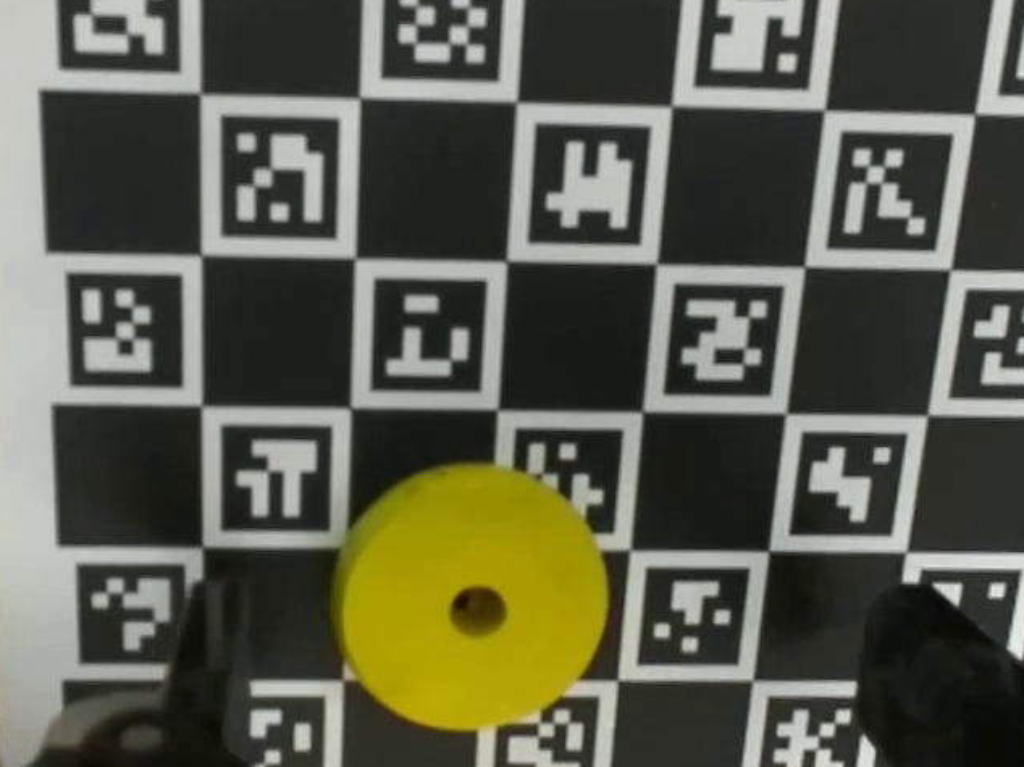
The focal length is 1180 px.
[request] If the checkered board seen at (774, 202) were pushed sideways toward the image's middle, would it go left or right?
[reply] left
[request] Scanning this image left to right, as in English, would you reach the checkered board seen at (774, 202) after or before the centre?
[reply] after
